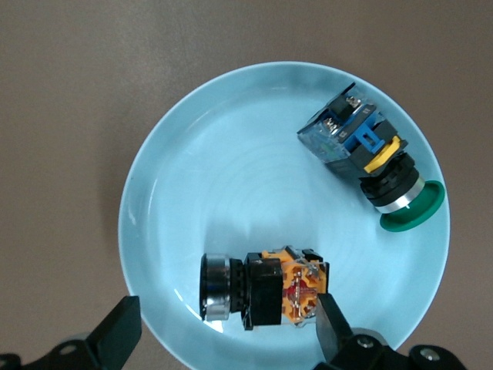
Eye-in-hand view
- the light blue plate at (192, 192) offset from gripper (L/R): 0.9 inches left.
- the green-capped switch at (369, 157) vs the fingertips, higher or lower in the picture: Higher.
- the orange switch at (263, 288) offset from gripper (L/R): 0.7 inches right.
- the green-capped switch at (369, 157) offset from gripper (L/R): 2.8 inches right.
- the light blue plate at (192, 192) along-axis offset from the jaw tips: 0.6 inches.
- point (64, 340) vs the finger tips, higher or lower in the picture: Lower.
